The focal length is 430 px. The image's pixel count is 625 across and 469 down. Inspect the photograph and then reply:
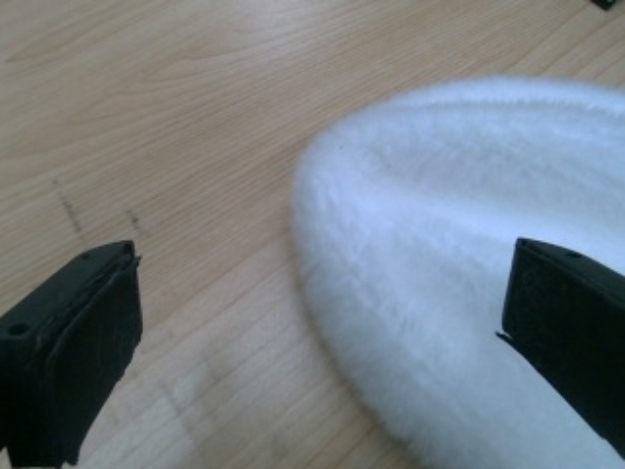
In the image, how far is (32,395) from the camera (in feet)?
0.19

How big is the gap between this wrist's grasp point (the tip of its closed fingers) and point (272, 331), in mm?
50

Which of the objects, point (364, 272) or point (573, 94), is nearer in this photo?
point (364, 272)

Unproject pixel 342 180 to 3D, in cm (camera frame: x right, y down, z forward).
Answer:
(1.2, -2.2, 17.9)

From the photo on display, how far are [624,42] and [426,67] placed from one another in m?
0.10

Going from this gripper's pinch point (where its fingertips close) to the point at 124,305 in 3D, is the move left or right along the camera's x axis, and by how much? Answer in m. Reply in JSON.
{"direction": "left", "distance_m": 0.038}

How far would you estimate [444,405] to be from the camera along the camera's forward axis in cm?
14.6

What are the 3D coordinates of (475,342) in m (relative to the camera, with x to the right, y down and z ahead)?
(0.057, 0.038, 0.155)

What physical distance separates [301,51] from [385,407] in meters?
0.16

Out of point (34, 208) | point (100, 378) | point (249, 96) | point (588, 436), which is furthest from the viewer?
point (249, 96)

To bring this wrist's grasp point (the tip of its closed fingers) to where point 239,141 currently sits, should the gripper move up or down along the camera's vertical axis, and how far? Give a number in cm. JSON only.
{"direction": "up", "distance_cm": 4.8}

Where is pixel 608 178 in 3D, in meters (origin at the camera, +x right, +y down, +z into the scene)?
(0.122, -0.023, 0.185)

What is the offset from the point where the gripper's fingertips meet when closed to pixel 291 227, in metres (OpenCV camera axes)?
(-0.008, -0.010, 0.056)

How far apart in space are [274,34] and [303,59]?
2.3cm

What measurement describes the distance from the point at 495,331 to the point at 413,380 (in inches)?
1.38

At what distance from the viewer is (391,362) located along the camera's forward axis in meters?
0.15

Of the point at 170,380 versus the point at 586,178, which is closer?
the point at 170,380

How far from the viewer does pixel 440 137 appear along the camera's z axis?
0.623ft

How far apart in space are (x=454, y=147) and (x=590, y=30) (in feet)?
0.34

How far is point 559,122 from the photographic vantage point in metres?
0.20

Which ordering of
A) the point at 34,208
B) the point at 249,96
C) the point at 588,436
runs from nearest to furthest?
the point at 588,436 → the point at 34,208 → the point at 249,96

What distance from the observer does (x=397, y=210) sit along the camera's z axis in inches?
6.88

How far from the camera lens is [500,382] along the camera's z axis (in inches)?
5.90

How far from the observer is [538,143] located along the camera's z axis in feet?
0.63

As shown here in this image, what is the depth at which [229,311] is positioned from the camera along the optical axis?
15.5 centimetres
